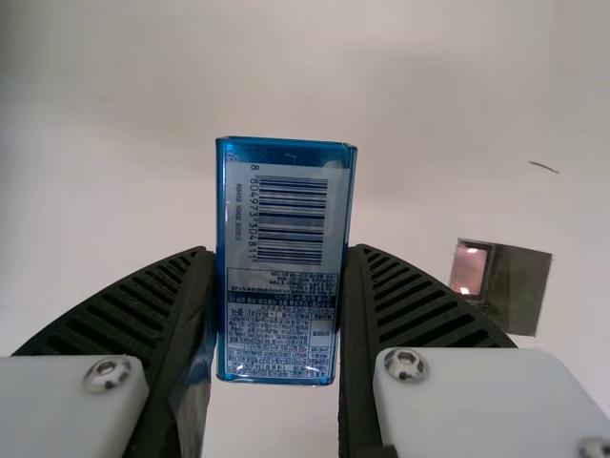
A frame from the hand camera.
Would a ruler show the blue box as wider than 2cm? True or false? True.
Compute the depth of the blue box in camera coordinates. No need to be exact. 12cm.
